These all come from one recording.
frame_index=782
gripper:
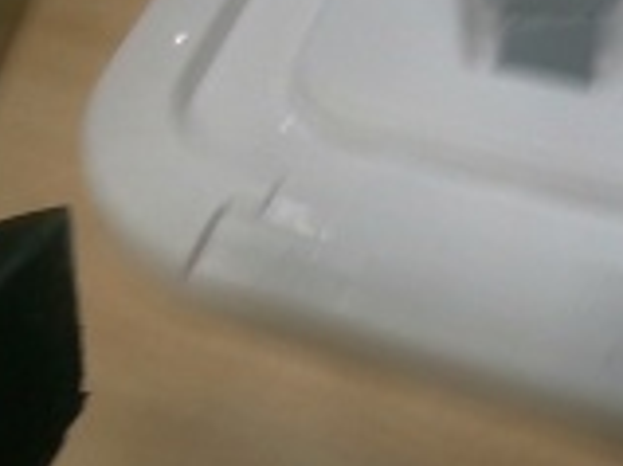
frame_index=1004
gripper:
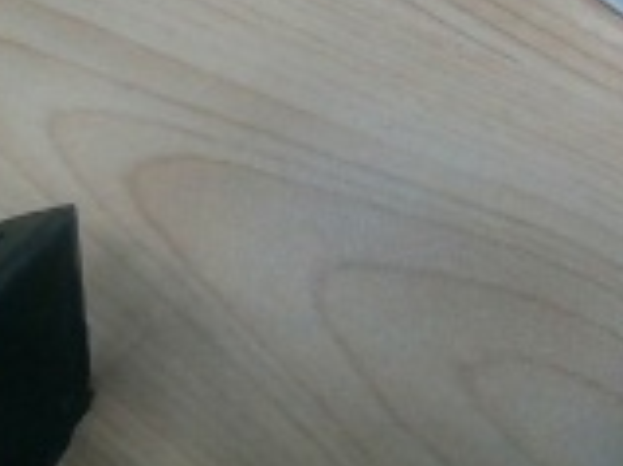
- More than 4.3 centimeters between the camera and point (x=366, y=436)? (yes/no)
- yes
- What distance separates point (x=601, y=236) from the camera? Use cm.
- 11.0 centimeters
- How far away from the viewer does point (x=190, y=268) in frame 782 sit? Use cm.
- 14.4 centimeters
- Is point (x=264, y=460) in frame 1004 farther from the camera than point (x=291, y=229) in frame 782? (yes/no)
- no
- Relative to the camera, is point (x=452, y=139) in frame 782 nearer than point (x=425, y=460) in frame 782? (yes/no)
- no
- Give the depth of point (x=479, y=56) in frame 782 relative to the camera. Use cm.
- 17.6 centimeters
